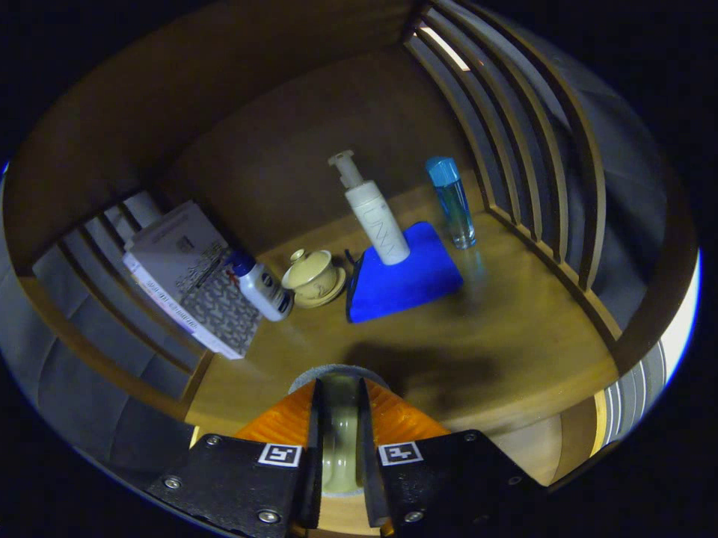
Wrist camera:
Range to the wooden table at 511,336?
19.0 centimeters
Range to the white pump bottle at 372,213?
30.1 centimeters
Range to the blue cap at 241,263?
31.5 centimeters
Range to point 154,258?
23.5 centimeters
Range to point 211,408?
24.8 centimeters
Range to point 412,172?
34.0 centimeters
